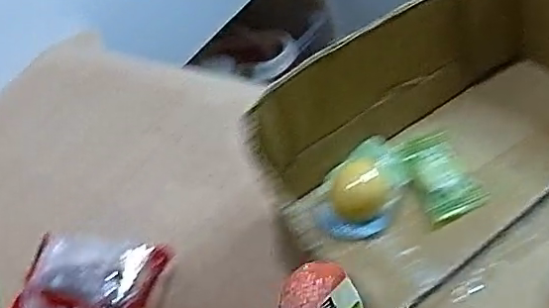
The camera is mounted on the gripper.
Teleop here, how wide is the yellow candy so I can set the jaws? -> 26 mm.
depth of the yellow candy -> 257 mm.
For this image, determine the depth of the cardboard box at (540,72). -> 303 mm.
